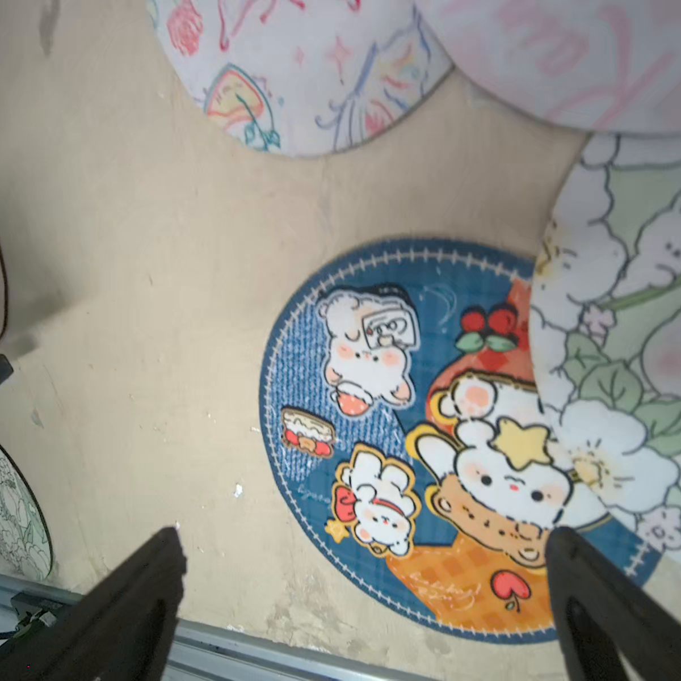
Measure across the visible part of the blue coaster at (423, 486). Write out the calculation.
Real size: about 18.2 cm
Opposite edges: (352, 252), (520, 642)
Size in the image = sqrt((520 - 352)^2 + (642 - 252)^2) = 425 px
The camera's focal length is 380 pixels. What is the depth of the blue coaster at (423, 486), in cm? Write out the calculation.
Depth = focal length * real size / size in the image = 380 * 18.2 / 425 = 16.3 cm
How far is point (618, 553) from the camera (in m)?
0.146
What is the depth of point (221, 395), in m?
0.222
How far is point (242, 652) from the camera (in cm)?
28.4
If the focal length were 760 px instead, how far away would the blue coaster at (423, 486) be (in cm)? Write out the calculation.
Depth = focal length * real size / size in the image = 760 * 18.2 / 425 = 32.5 cm
